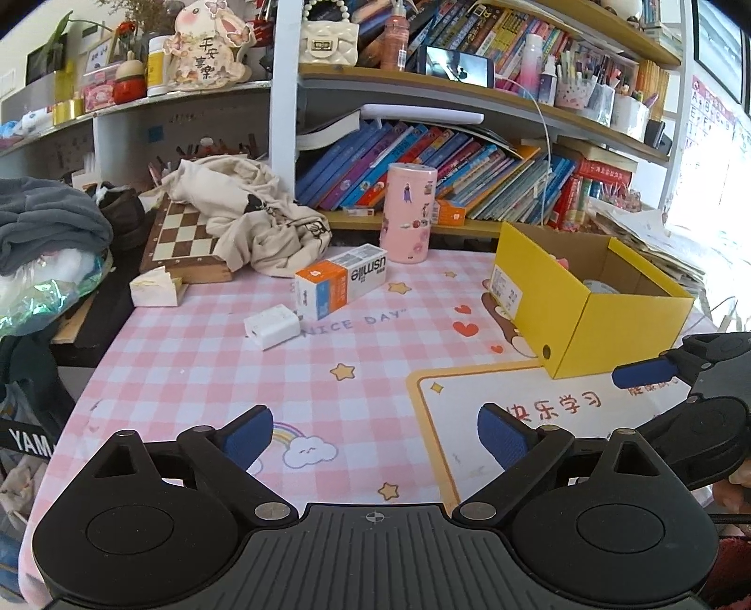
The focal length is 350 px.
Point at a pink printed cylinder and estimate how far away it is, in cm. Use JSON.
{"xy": [410, 183], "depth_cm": 52.1}
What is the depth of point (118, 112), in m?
0.51
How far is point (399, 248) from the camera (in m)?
0.58
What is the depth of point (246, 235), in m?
0.48
